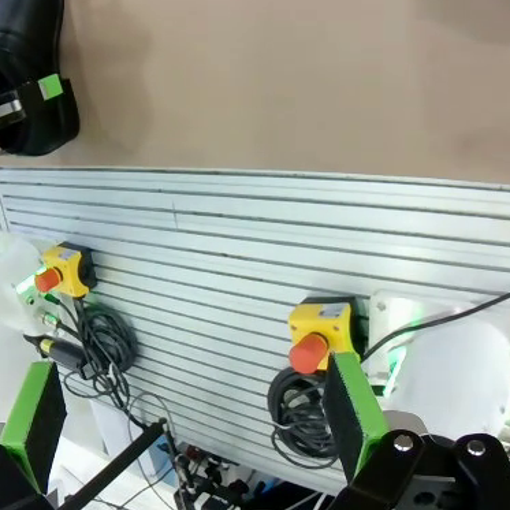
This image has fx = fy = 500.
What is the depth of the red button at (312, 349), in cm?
59.5
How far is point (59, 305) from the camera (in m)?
0.939
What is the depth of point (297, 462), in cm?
75.8
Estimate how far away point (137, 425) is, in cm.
100.5
